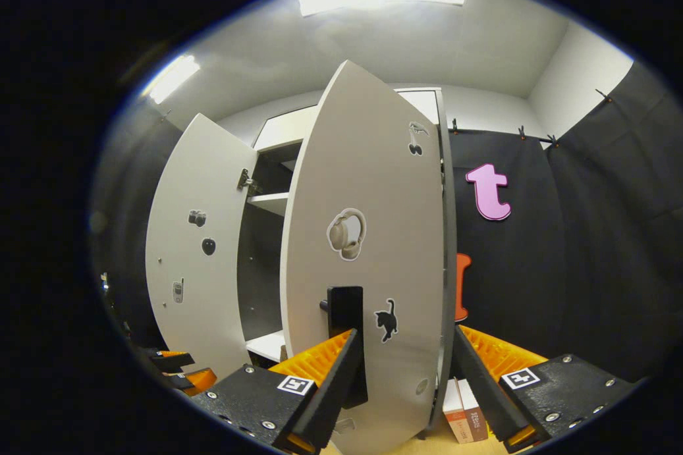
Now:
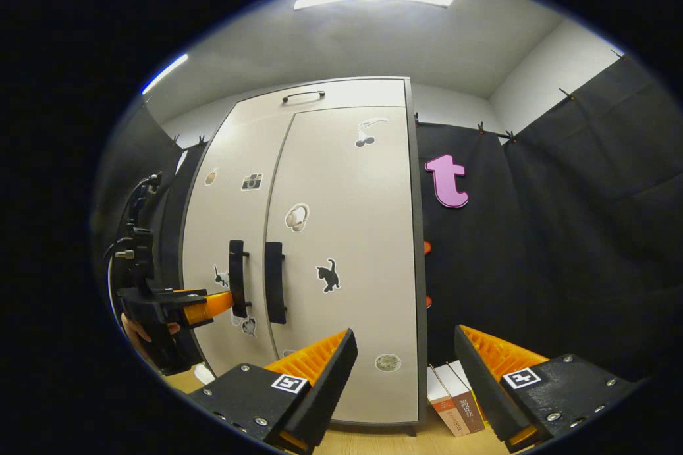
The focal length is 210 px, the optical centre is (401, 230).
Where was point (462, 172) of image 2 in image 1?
[504, 182]
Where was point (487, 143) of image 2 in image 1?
[529, 149]
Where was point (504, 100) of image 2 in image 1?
[543, 100]
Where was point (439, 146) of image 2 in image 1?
[480, 154]
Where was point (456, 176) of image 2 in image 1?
[498, 187]
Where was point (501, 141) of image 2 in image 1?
[543, 146]
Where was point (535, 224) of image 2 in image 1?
[577, 238]
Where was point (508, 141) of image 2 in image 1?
[550, 146]
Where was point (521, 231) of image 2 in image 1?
[564, 244]
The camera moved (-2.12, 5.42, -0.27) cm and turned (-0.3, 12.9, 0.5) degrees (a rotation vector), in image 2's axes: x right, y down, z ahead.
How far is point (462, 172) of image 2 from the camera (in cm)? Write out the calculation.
Same point in image 1: (504, 182)
Lens distortion: too large to triangulate
Estimated depth ≈ 87.8 cm
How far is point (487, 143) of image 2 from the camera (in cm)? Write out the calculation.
Same point in image 1: (529, 149)
Lens distortion: too large to triangulate
Estimated depth ≈ 94.0 cm
